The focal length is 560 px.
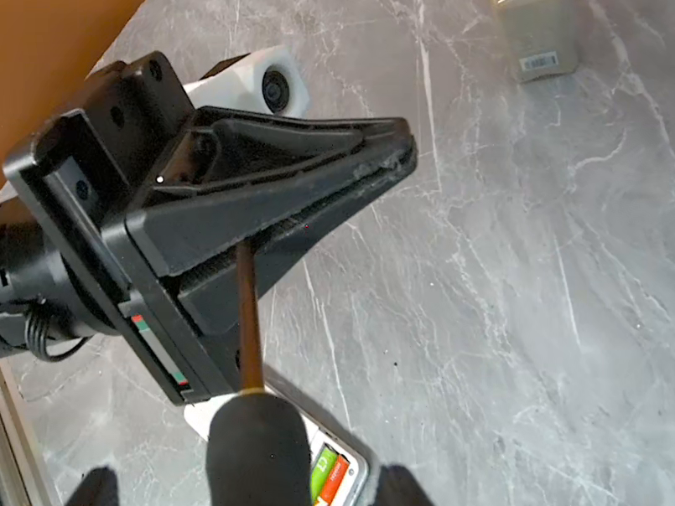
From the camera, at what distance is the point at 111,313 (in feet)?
0.564

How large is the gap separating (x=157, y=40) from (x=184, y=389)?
0.559 metres

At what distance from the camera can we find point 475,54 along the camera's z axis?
0.448m

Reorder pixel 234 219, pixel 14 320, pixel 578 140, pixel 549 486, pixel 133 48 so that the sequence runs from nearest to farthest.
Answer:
pixel 234 219 < pixel 14 320 < pixel 549 486 < pixel 578 140 < pixel 133 48

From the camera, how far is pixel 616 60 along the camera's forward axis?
15.81 inches

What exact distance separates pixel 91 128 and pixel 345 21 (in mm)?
405

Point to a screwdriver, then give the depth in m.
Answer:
(245, 314), 0.140 m

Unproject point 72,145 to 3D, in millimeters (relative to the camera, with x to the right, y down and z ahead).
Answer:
(-80, -30, 158)

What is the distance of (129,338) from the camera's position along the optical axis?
17.7 centimetres

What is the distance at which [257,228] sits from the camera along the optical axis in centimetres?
15.7

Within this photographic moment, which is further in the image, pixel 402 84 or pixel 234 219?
pixel 402 84

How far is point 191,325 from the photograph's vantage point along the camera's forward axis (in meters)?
0.169

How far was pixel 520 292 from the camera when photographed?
0.380 m

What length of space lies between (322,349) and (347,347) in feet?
0.063

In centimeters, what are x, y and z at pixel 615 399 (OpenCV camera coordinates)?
(14.4, 7.0, 34.3)

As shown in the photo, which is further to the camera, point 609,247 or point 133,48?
point 133,48

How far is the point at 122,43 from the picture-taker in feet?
2.192
